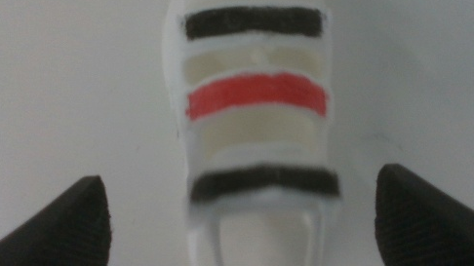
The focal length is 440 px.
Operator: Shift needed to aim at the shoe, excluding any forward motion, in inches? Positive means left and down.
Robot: [-0.1, -0.8]
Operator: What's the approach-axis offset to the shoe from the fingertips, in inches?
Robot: 0.7
